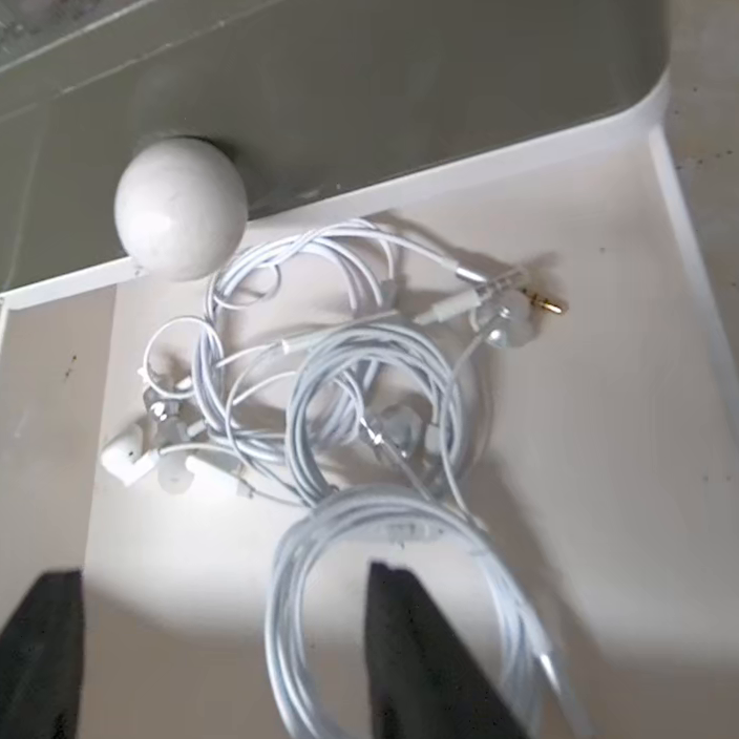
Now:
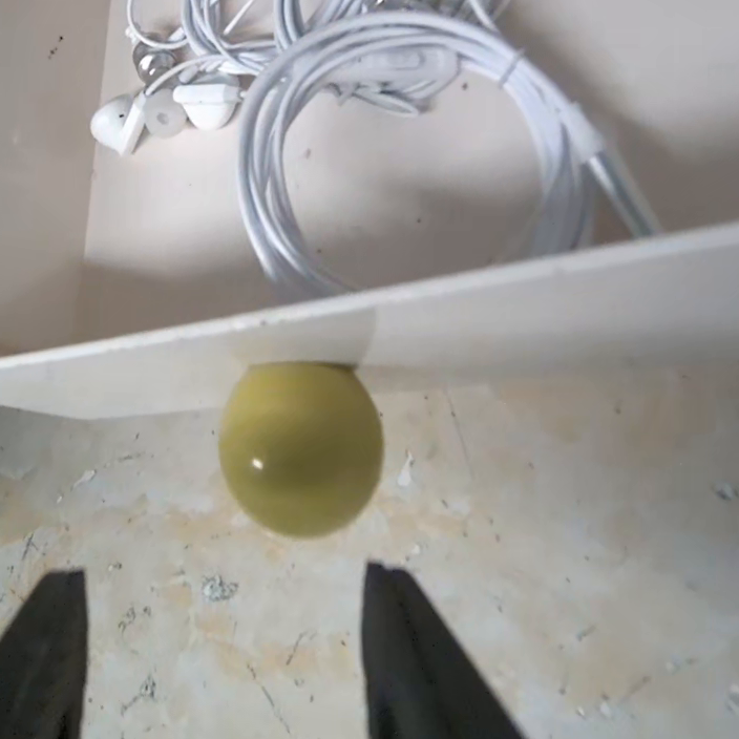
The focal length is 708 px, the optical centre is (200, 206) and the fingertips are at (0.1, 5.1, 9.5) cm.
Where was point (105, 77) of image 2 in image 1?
[107, 391]
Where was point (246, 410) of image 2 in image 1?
out of view
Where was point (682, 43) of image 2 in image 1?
[611, 557]
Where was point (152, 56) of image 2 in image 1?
[163, 404]
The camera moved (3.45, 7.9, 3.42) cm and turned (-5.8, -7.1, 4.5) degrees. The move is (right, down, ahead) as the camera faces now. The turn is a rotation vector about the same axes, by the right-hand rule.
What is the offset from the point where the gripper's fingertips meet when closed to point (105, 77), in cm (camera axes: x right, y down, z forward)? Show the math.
In image 1: (107, 391)
Lens distortion: small, but non-square pixels can throw off triangulation
Estimated depth ≈ 23.1 cm
Right of the camera ≈ -3.1 cm
Down from the camera ≈ -4.0 cm
From the fingertips = (right, down, depth) - fingertips = (-3.1, -4.0, 23.1) - (0.1, 5.1, 9.5) = (-3.2, -9.1, 13.6) cm
Between the fingers? no
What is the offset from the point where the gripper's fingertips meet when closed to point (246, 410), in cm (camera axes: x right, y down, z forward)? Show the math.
In image 1: out of view, so can't triangulate
Estimated depth ≈ 11.6 cm
Right of the camera ≈ 0.7 cm
Down from the camera ≈ 3.1 cm
From the fingertips = (right, down, depth) - fingertips = (0.7, 3.1, 11.6) - (0.1, 5.1, 9.5) = (0.6, -2.0, 2.1) cm
Between the fingers? no
